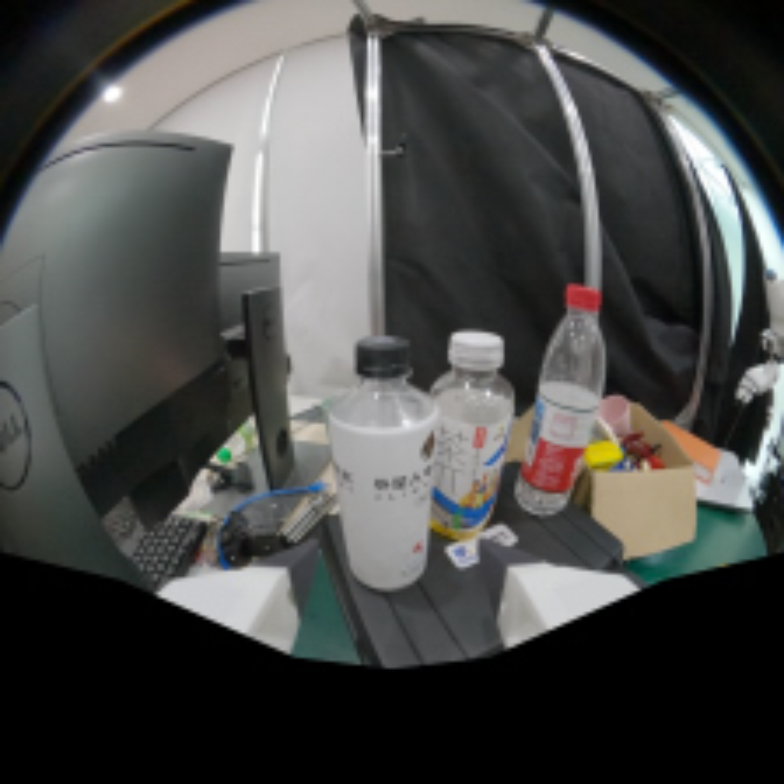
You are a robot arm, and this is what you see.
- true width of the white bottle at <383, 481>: 5 centimeters
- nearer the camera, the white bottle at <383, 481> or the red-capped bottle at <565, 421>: the white bottle
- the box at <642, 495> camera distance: 29 centimeters
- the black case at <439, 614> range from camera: 18 centimeters
